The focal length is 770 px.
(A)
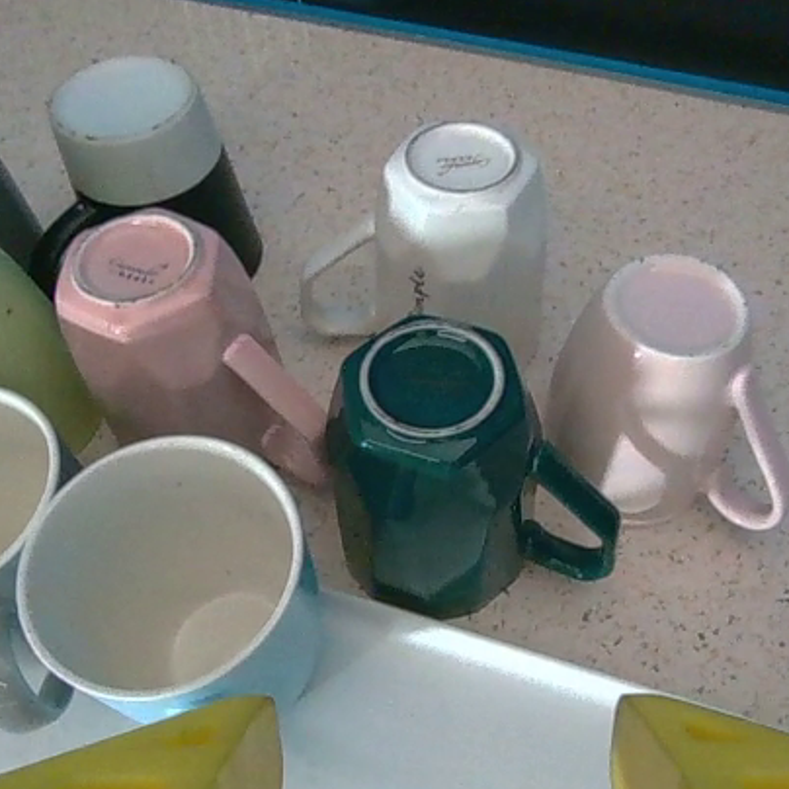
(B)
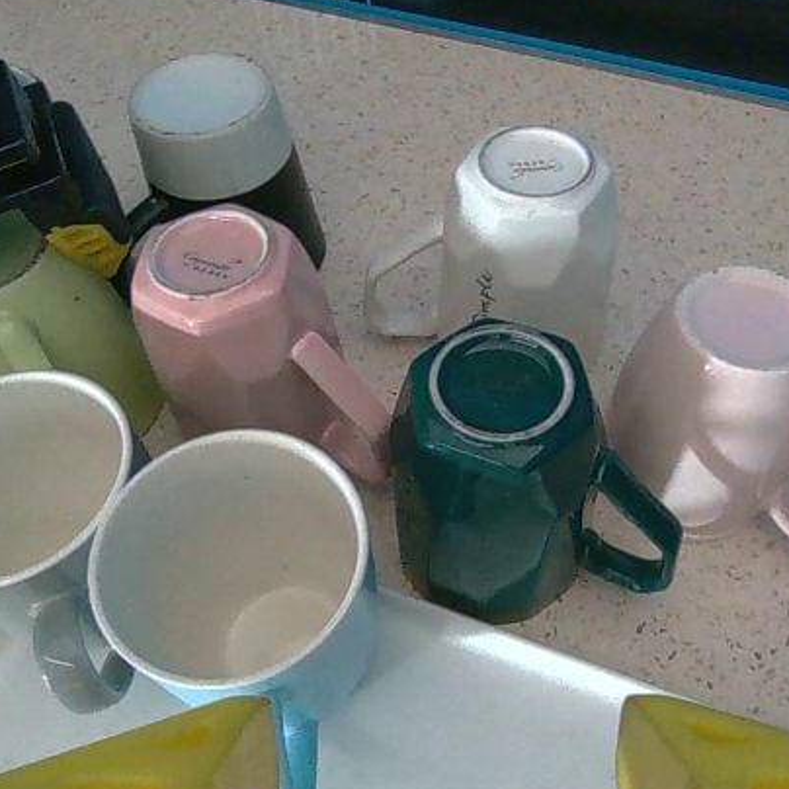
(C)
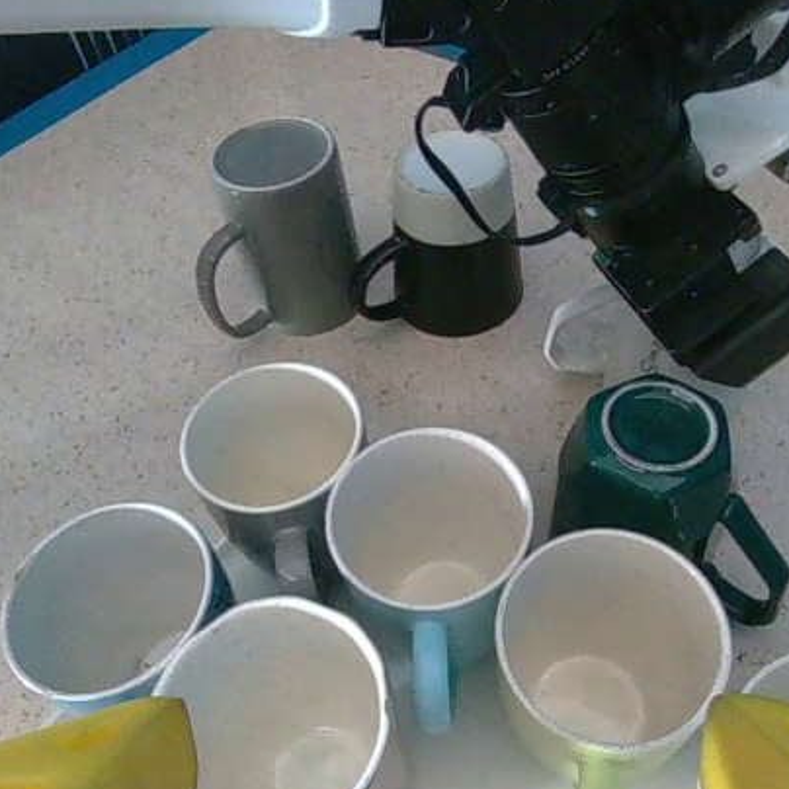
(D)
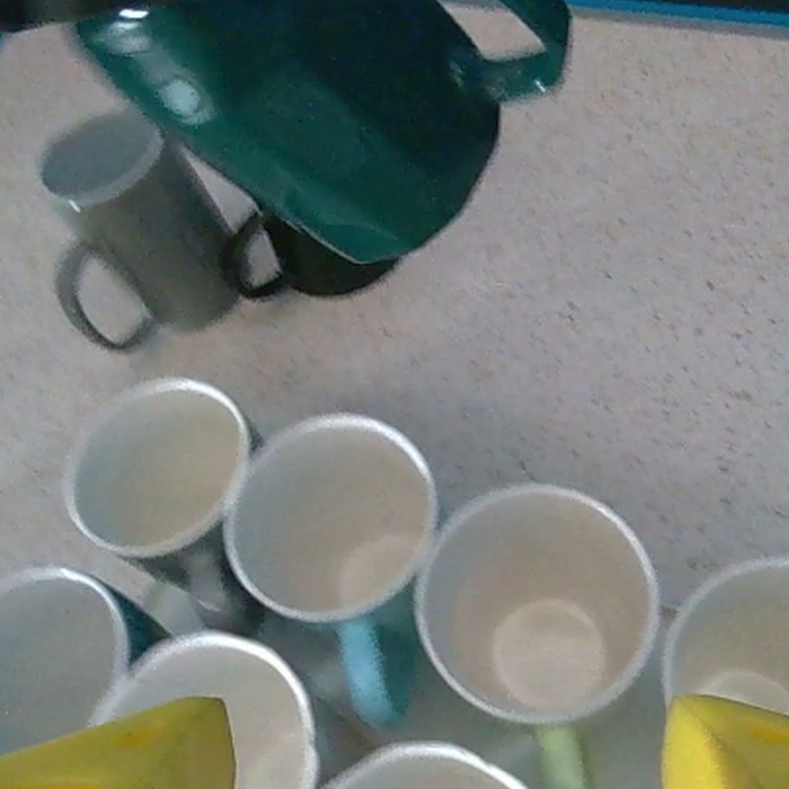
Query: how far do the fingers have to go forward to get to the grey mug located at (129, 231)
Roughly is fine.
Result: about 0.35 m
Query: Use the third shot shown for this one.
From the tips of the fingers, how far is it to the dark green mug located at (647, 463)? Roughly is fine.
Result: about 0.23 m
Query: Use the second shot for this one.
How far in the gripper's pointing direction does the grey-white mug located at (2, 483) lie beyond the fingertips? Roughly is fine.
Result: about 0.17 m
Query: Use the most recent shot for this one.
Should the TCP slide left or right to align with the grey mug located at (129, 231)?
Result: left
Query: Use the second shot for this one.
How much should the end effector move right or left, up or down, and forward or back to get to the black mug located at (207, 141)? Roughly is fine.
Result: left: 0.10 m, up: 0.05 m, forward: 0.30 m
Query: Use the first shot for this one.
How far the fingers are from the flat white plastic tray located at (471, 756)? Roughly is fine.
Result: about 0.21 m
